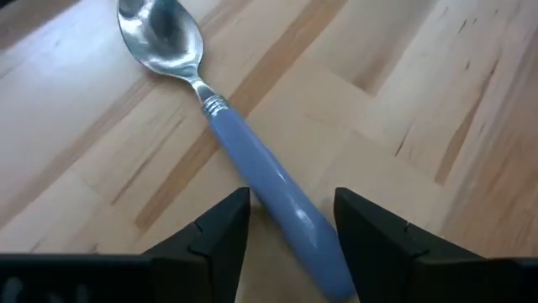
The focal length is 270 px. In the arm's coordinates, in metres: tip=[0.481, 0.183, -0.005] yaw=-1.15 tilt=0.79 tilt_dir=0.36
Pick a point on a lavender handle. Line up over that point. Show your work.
Lavender handle: pixel (251, 160)
Spot straight below the gripper: (296, 201)
Gap right in the picture ≈ -0.019 m
Gap up in the picture ≈ 0.015 m
Picture right, in the arm's axes = (cos(yaw), sin(yaw)) = (cos(-1.15), sin(-1.15)) = (0.408, -0.913)
Picture up, in the arm's axes = (-sin(yaw), cos(yaw)) = (0.913, 0.408)
Move = gap right × picture right + gap up × picture up = -0.019 × (0.408, -0.913) + 0.015 × (0.913, 0.408) = (0.006, 0.023) m
Target = tip + move = (0.481, 0.183) + (0.006, 0.023) = (0.487, 0.206) m
Length of the move = √(0.006² + 0.023²) = 0.024 m
Lined up before moving (within 0.02 m)? 0.024 ≥ 0.02, so no
